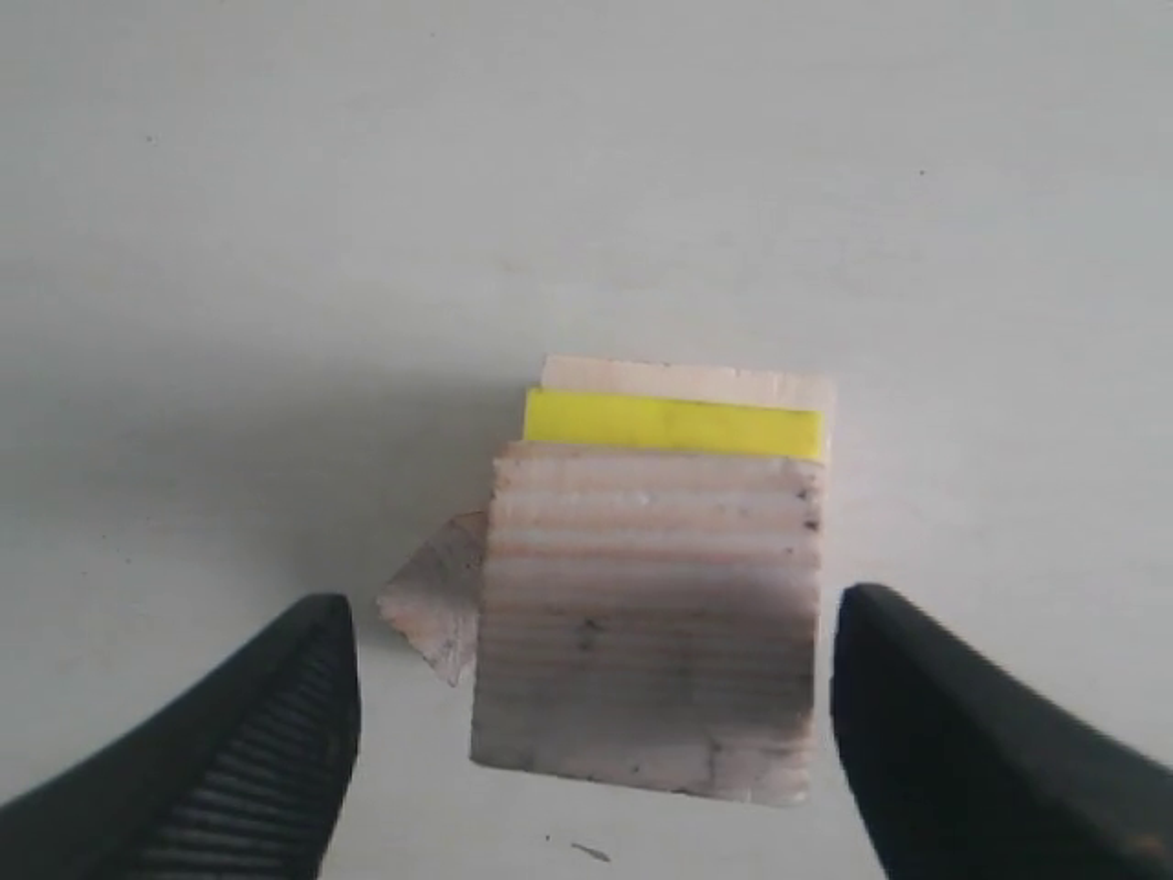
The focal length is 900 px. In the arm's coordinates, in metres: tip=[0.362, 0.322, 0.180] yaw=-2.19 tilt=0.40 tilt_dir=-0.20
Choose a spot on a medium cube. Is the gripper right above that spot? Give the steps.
Medium cube: pixel (644, 615)
Spot straight below the gripper: (608, 632)
Gap right in the image ≈ 0.005 m
Gap up in the image ≈ 0.003 m
Image right, in the arm's axes = (cos(yaw), sin(yaw)) = (cos(-2.19), sin(-2.19)) = (-0.580, -0.814)
Image up, in the arm's axes = (-sin(yaw), cos(yaw)) = (0.814, -0.580)
Move = gap right × image right + gap up × image up = 0.005 × (-0.580, -0.814) + 0.003 × (0.814, -0.580) = (0.000, -0.006) m
Goal = tip + move = (0.362, 0.322) + (0.000, -0.006) = (0.362, 0.316) m
Distance to move = √(0.000² + (-0.006)²) = 0.006 m
Lined up (within 0.02 m)? 0.006 < 0.02, so yes
